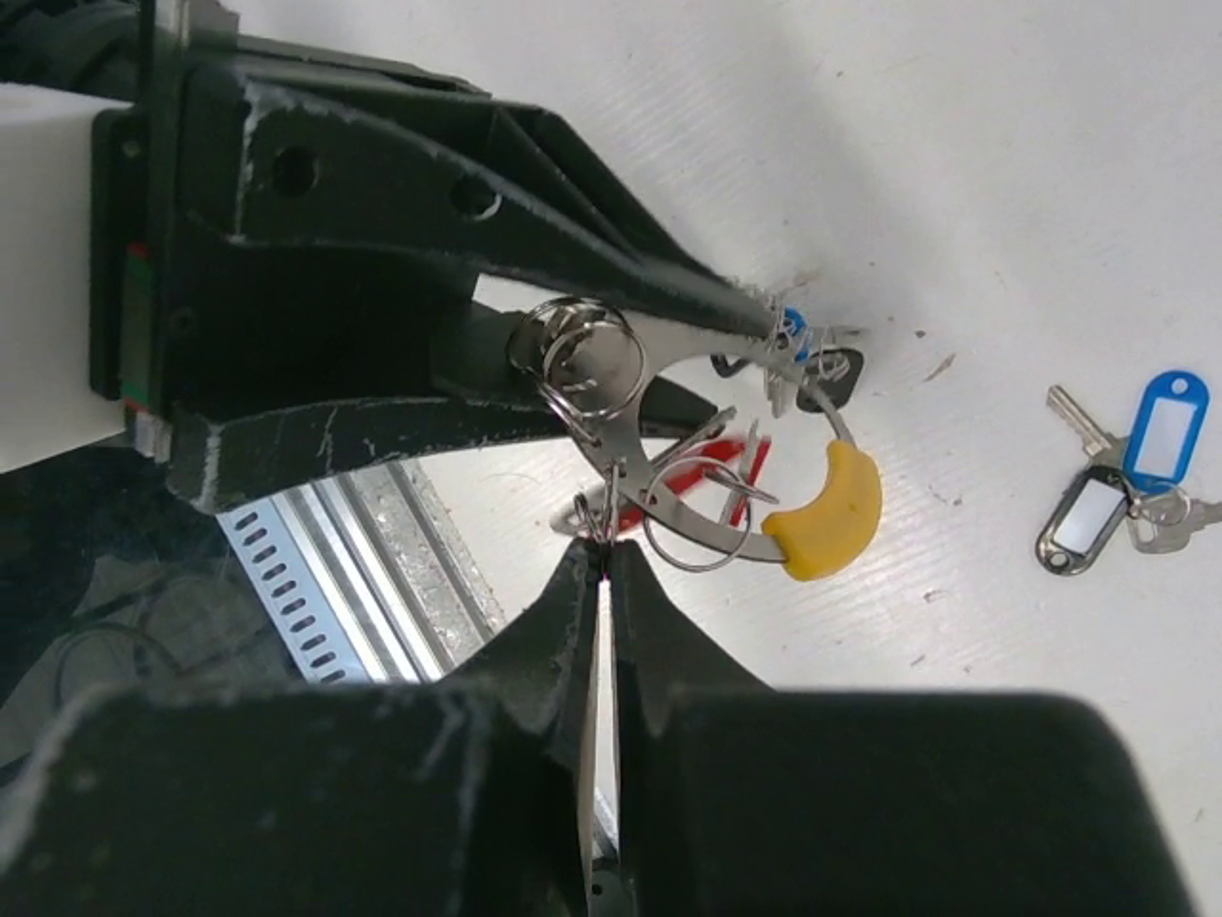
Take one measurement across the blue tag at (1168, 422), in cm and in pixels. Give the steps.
True size ≈ 4.9 cm
Opposite edges: (1146, 492), (1184, 372)
Size in pixels = √((1184 - 1146)² + (492 - 372)²) = 126 px
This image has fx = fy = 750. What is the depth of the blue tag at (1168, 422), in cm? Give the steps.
Depth = focal length · true size / size in pixels = 750 · 4.9 / 126 = 29.2 cm
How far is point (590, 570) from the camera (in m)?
0.122
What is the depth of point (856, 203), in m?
0.306
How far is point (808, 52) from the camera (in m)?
0.302
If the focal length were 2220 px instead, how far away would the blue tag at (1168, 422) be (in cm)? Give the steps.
Depth = focal length · true size / size in pixels = 2220 · 4.9 / 126 = 86.3 cm
